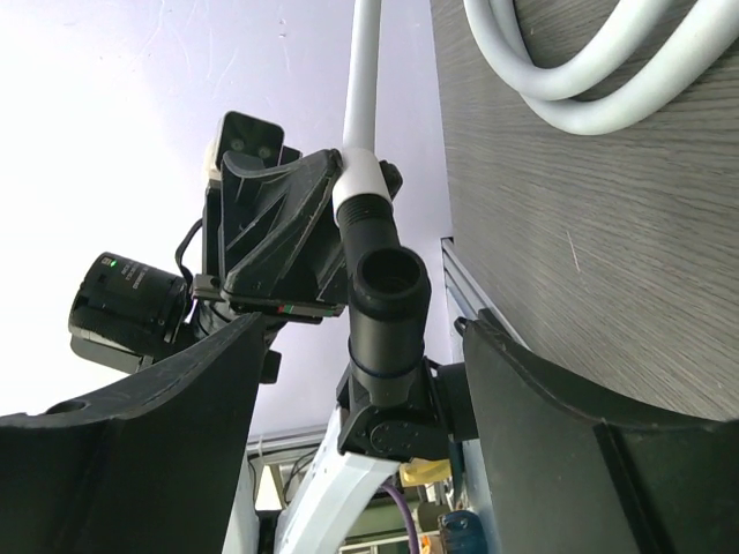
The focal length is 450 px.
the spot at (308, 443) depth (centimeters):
68.7
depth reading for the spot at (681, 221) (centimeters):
15.8
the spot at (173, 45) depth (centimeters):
54.1
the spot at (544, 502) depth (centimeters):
8.2
